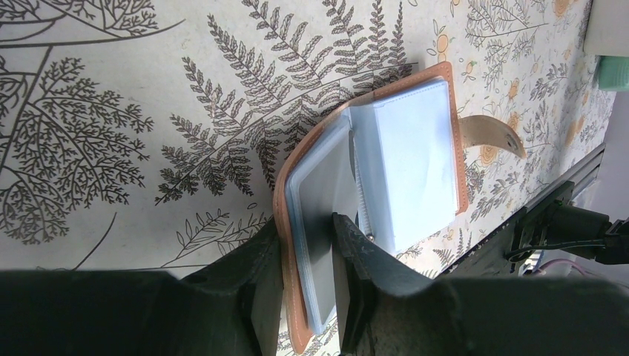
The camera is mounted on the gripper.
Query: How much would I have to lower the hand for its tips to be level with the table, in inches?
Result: 0.7 in.
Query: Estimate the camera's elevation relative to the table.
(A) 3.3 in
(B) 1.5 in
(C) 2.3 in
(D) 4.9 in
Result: (D)
